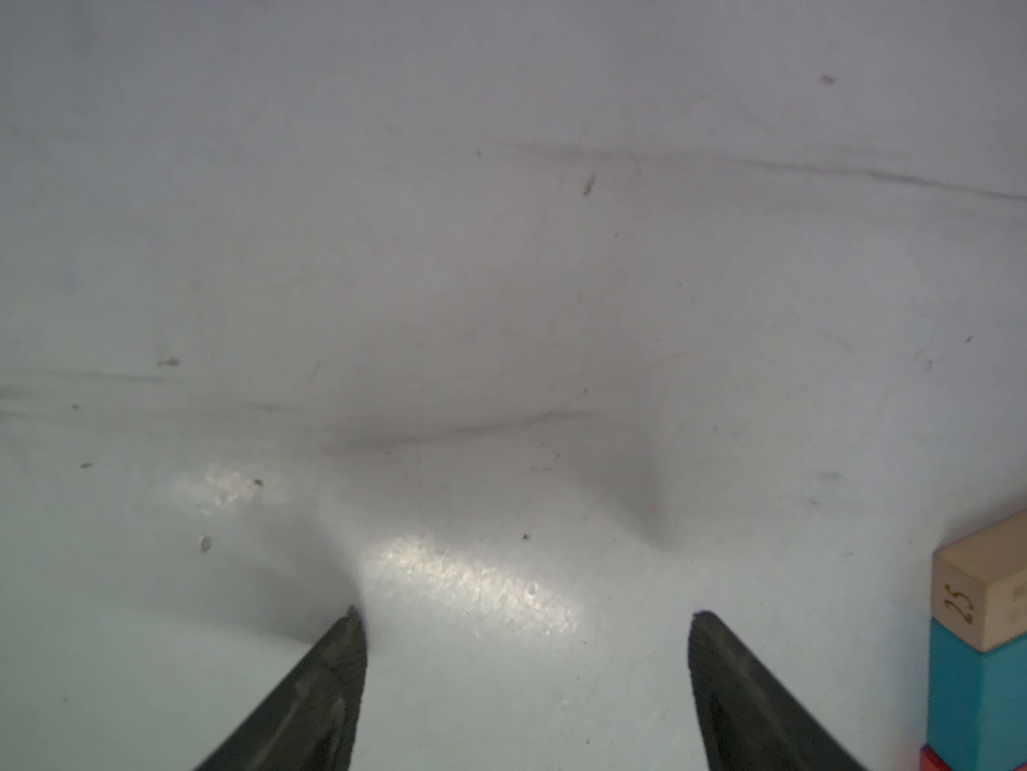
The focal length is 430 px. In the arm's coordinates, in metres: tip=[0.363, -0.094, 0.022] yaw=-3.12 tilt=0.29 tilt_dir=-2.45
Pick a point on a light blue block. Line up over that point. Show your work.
Light blue block: at (989, 697)
Going straight down, the gripper lands at: (499, 596)
Offset right in the picture ≈ 0.150 m
Offset up in the picture ≈ -0.050 m
Picture right, in the arm's axes = (cos(yaw), sin(yaw)) = (cos(-3.12), sin(-3.12)) = (-1.000, -0.022)
Picture up, in the arm's axes = (-sin(yaw), cos(yaw)) = (0.022, -1.000)
Move = offset right × picture right + offset up × picture up = 0.150 × (-1.000, -0.022) + (-0.050) × (0.022, -1.000) = (-0.151, 0.047) m
Target = tip + move = (0.363, -0.094) + (-0.151, 0.047) = (0.212, -0.047) m
Distance to move = √((-0.151)² + 0.047²) = 0.158 m
Lined up to begin with (within 0.02 m)? 0.158 ≥ 0.02, so no
